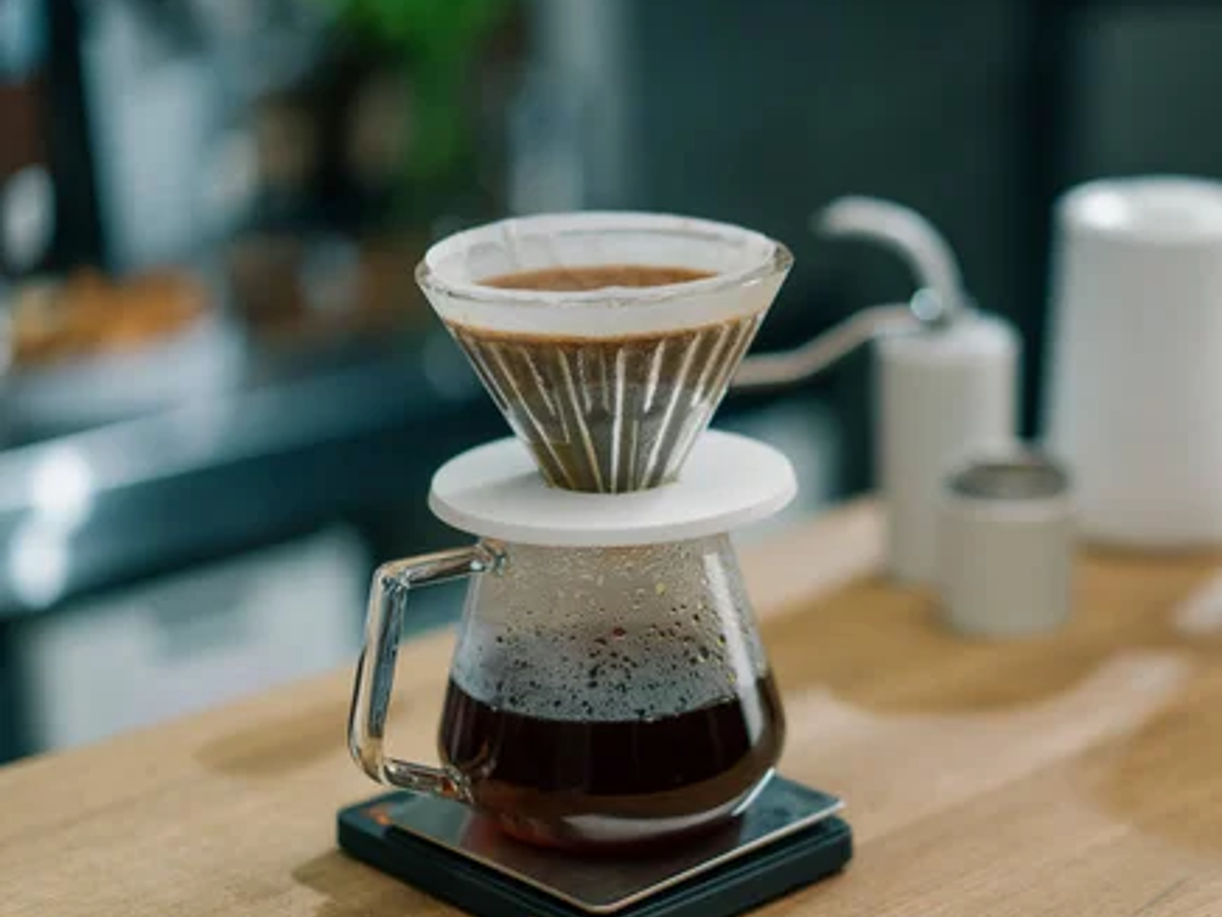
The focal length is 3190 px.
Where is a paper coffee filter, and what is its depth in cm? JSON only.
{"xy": [606, 340], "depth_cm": 94.9}
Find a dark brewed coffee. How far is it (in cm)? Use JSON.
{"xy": [612, 766], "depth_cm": 98.0}
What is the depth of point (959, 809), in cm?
108.5
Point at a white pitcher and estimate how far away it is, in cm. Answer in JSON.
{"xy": [1170, 349], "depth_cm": 135.3}
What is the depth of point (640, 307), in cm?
94.6
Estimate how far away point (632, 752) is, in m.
0.980
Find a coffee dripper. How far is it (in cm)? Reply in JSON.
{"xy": [598, 539], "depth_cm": 95.7}
